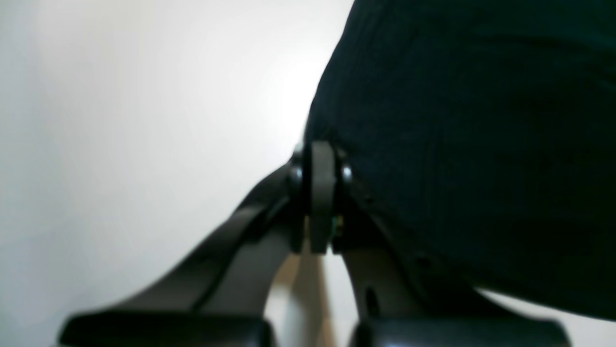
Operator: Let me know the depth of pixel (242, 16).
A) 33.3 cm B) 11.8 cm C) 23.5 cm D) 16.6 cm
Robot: D
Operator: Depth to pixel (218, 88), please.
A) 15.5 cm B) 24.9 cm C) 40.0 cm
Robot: A
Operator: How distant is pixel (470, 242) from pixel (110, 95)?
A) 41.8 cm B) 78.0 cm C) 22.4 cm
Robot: C
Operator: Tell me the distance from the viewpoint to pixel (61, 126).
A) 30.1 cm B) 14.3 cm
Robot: B
